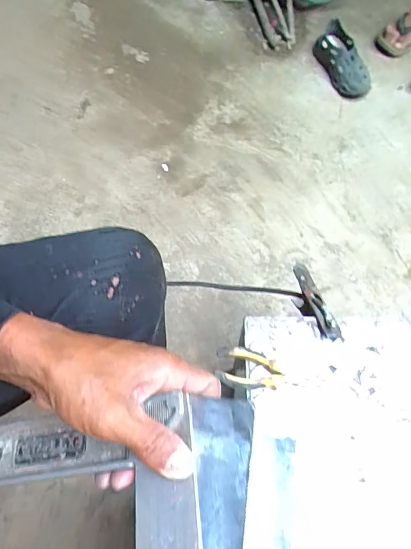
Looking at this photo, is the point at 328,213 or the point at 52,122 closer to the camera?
the point at 328,213

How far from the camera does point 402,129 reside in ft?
3.87

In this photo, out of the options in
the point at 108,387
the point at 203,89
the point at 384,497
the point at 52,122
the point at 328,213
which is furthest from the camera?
the point at 203,89

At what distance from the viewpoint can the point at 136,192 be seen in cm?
105.8

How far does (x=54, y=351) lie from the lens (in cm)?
24.9

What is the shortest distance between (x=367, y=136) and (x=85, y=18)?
3.253ft

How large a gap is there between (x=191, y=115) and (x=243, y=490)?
111.6 centimetres

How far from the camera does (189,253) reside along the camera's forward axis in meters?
0.97

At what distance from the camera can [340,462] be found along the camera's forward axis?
0.48 m

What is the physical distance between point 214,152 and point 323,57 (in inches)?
20.53

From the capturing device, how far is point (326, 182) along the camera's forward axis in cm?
106.1

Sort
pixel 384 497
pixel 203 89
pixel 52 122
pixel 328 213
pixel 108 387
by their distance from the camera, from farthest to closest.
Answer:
pixel 203 89, pixel 52 122, pixel 328 213, pixel 384 497, pixel 108 387

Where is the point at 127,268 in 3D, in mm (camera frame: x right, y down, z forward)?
(-67, -5, 334)

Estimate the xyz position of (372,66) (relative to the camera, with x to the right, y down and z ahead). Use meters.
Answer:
(0.548, -0.683, 1.282)

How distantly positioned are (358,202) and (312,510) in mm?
798

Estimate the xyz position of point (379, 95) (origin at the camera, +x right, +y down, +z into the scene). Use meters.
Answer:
(0.560, -0.574, 1.251)

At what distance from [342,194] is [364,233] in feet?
0.40

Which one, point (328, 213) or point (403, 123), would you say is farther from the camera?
point (403, 123)

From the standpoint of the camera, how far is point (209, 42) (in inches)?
51.90

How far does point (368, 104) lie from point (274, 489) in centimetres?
117.3

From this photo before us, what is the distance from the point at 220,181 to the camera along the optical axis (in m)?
1.06

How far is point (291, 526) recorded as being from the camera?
1.454 ft

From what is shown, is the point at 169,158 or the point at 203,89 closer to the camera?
the point at 169,158
